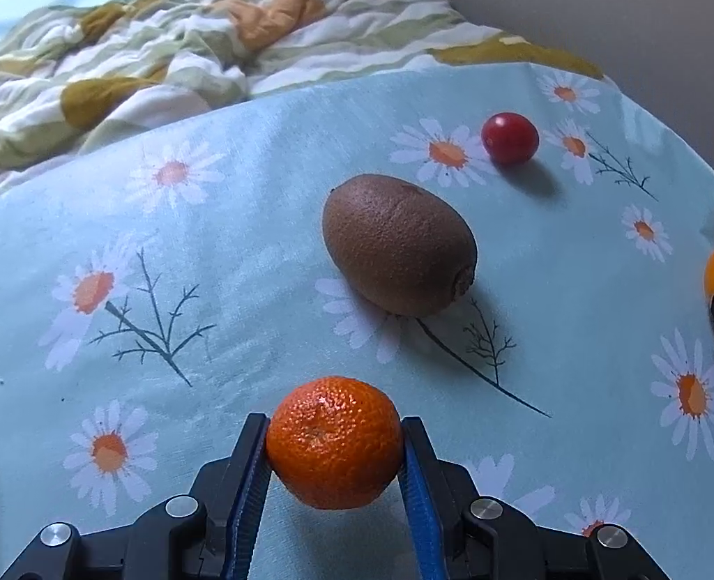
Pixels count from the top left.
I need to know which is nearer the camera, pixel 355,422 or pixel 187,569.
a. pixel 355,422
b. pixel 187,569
b.
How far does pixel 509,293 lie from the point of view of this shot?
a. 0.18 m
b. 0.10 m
a.
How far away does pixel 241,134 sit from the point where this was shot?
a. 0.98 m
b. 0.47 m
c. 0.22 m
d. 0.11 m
c.
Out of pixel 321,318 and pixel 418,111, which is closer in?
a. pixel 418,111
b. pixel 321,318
b.
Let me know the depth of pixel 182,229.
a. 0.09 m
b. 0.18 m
b.
